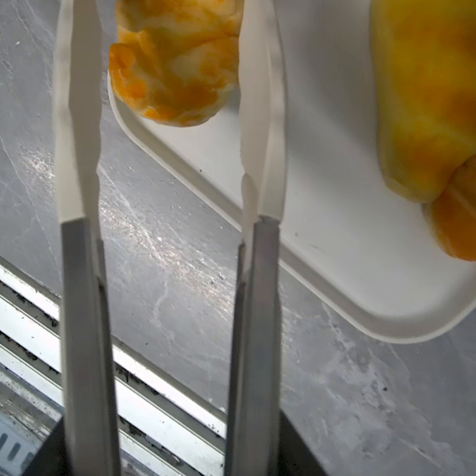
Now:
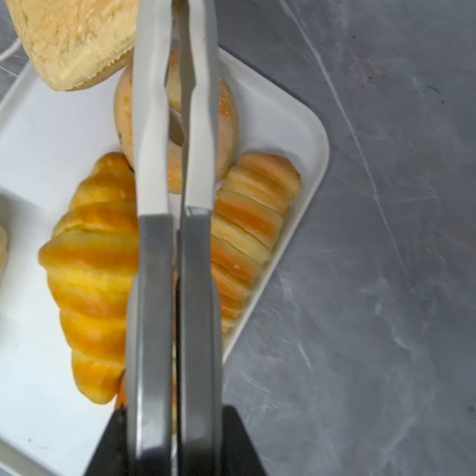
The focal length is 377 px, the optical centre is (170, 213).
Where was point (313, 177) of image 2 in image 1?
out of view
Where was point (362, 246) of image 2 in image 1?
out of view
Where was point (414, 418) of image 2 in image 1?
out of view
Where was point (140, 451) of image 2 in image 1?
moved
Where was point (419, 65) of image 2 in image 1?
out of view
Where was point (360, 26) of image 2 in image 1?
out of view
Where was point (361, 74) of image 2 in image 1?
out of view
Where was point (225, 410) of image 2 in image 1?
on the gripper
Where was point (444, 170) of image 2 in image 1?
out of view
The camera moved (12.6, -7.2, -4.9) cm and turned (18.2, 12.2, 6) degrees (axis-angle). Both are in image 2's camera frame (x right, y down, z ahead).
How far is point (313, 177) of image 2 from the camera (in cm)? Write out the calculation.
Same point in image 1: out of view, so can't triangulate
Estimated depth ≈ 28.0 cm
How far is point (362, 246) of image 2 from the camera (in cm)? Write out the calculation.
Same point in image 1: out of view, so can't triangulate
Estimated depth ≈ 28.7 cm
